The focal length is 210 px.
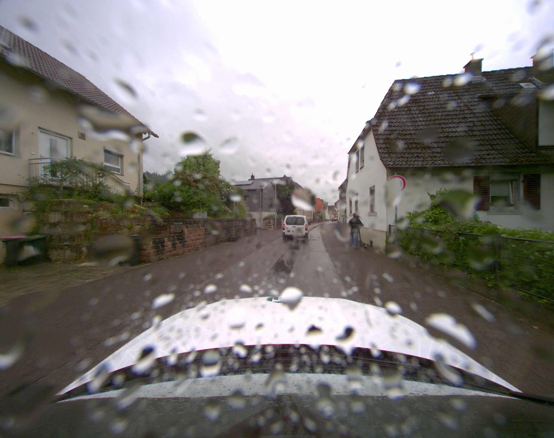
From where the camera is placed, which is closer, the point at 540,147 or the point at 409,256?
the point at 409,256

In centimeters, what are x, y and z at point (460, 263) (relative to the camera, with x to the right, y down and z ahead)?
(385, 97, 445)

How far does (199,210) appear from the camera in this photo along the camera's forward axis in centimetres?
1140

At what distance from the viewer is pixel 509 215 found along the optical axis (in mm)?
7648

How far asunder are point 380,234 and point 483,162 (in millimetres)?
4278

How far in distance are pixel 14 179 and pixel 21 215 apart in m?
1.22

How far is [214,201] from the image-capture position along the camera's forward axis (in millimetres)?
13022

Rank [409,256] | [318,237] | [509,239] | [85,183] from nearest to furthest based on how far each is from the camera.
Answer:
[409,256], [509,239], [85,183], [318,237]

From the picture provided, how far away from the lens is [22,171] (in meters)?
7.29

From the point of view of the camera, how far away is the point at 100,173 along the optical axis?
28.8 ft

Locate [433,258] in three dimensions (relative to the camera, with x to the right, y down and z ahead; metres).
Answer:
(3.92, 1.03, 5.33)

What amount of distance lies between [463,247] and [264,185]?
80.7 ft

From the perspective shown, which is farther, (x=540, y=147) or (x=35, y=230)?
(x=540, y=147)

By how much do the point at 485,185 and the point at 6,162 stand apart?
55.0 feet

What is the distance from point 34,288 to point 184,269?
121 inches

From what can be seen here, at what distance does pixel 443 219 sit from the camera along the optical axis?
6.88 metres

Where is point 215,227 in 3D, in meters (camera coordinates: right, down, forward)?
(-3.67, 0.52, 11.61)

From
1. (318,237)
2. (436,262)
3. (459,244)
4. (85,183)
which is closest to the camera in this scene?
(459,244)

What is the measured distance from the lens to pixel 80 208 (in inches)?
300

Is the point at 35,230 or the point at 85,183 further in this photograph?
the point at 85,183

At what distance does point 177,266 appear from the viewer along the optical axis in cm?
655

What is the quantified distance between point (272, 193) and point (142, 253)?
24369 millimetres

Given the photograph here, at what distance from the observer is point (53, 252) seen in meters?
6.95
